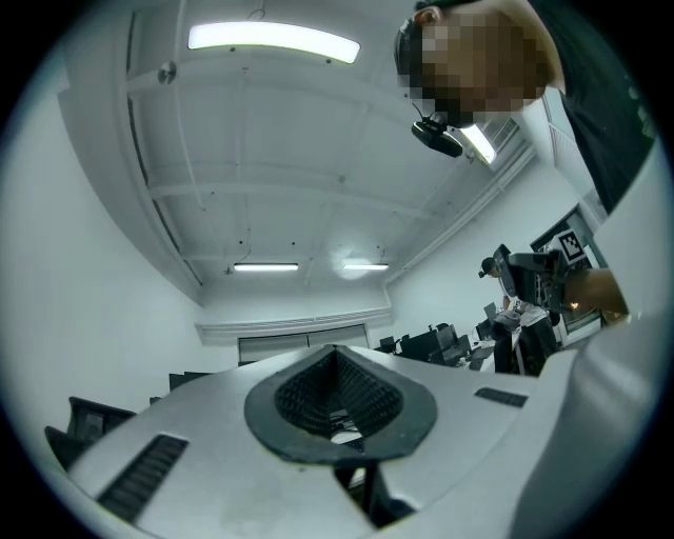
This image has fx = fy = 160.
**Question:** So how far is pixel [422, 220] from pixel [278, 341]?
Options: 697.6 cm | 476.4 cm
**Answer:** 476.4 cm

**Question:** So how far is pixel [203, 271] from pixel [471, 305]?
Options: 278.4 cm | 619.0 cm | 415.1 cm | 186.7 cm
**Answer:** 619.0 cm

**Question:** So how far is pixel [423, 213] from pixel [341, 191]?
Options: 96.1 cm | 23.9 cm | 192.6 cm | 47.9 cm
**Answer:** 192.6 cm

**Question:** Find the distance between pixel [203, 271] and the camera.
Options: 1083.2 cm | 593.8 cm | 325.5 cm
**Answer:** 325.5 cm

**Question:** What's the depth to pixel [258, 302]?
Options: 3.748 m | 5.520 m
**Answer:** 3.748 m

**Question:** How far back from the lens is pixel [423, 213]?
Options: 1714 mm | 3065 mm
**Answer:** 3065 mm

